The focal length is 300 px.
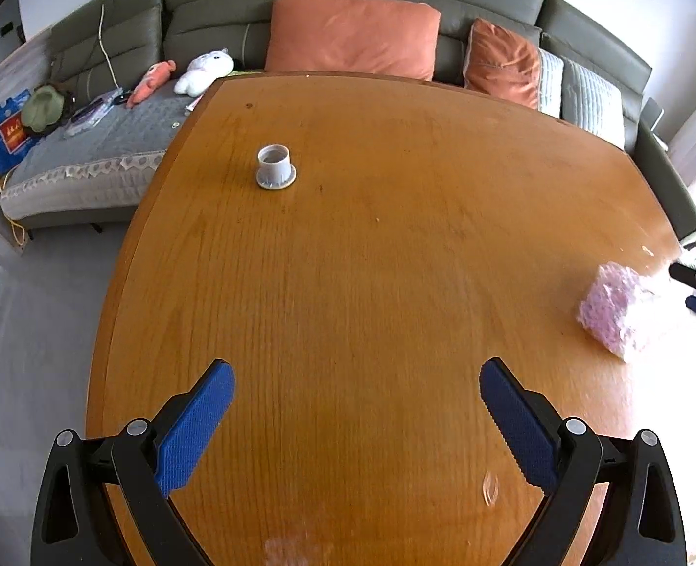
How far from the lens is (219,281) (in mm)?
187

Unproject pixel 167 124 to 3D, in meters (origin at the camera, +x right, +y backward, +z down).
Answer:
(-0.518, -0.659, -0.450)

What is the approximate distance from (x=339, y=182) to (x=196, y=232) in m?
0.118

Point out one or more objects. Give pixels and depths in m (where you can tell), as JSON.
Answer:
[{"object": "wooden table", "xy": [382, 277], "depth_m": 0.197}, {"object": "green sofa", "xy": [201, 37]}, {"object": "small grey cap", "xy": [275, 167], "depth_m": 0.211}, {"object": "wrapper", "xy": [612, 312], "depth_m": 0.168}]

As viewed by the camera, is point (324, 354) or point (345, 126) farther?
point (345, 126)

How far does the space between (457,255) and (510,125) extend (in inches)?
9.75

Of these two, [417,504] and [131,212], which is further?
[131,212]

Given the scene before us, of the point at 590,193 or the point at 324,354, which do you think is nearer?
the point at 324,354

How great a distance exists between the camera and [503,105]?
341 millimetres

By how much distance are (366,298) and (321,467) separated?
10.5 cm

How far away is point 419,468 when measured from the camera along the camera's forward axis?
0.144 metres

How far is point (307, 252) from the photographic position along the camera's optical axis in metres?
0.202

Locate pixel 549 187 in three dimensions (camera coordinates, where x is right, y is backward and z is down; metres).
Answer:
(0.218, -0.264, -0.106)

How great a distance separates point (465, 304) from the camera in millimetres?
193

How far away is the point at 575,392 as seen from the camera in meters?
0.166

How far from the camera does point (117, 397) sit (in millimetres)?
143

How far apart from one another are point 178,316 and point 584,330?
30.3 centimetres

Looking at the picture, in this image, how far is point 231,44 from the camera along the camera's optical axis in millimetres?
756
